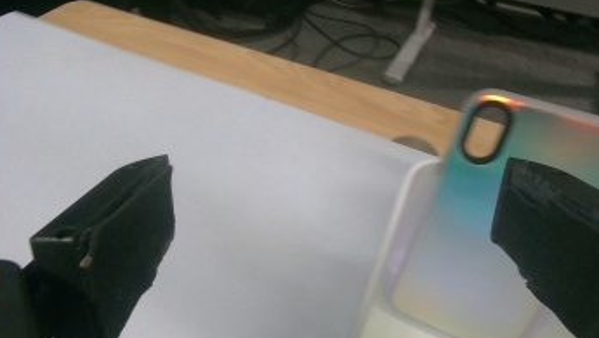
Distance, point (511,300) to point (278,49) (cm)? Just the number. 152.5
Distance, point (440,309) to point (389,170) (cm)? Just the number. 12.6
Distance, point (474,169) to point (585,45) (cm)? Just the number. 193.6
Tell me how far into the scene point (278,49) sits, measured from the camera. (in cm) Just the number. 160.3
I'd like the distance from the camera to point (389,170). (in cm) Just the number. 32.5
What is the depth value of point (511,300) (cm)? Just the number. 21.1
